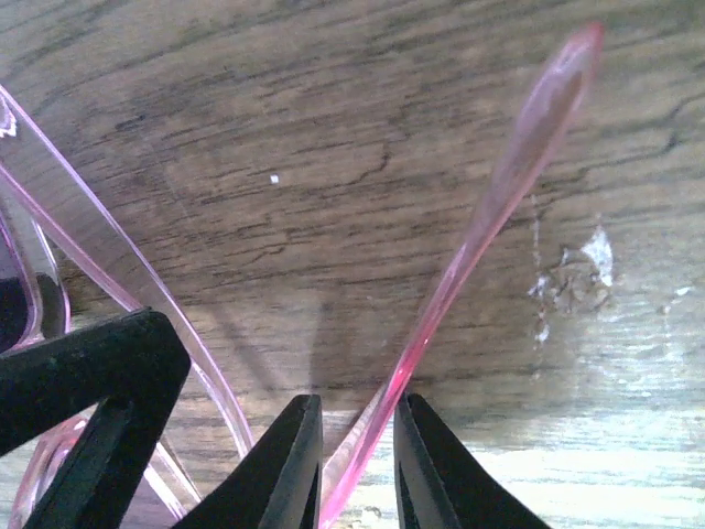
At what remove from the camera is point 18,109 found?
0.09 metres

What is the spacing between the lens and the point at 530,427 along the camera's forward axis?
0.295 feet

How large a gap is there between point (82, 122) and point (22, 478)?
5.05 inches

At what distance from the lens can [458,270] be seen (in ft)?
0.27

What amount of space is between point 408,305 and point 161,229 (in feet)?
0.19

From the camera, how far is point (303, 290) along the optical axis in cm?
9.2

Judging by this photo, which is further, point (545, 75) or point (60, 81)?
point (60, 81)

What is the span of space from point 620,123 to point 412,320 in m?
0.05

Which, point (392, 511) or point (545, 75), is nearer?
point (545, 75)

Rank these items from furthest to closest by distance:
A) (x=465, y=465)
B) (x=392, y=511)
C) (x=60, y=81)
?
(x=392, y=511) → (x=60, y=81) → (x=465, y=465)

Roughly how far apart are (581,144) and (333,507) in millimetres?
103

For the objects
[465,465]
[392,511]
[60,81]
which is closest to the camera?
[465,465]

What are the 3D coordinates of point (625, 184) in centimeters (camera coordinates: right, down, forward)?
(4.5, -1.3, 7.0)

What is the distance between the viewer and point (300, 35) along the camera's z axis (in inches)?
2.90

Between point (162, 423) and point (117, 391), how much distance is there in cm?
1.3

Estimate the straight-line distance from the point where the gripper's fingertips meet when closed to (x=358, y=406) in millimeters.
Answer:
4

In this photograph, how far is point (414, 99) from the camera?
0.239 ft

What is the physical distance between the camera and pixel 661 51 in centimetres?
6.2

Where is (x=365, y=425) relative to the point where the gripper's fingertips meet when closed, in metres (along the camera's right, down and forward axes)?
(0.002, 0.003, 0.005)

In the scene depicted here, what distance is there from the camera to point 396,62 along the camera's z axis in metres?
0.07

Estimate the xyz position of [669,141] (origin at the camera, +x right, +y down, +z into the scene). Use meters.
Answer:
(0.049, -0.019, 0.066)

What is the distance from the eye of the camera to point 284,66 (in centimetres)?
7.6

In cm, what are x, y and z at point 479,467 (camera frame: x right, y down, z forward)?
(1.9, 3.0, 6.2)

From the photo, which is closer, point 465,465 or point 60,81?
point 465,465

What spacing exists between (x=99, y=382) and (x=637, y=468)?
4.05 inches

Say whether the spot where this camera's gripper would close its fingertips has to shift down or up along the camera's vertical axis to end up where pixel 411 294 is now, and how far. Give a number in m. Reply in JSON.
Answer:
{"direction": "up", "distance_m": 0.028}

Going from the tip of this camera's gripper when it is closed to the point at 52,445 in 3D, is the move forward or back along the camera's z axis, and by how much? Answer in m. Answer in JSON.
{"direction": "forward", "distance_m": 0.039}
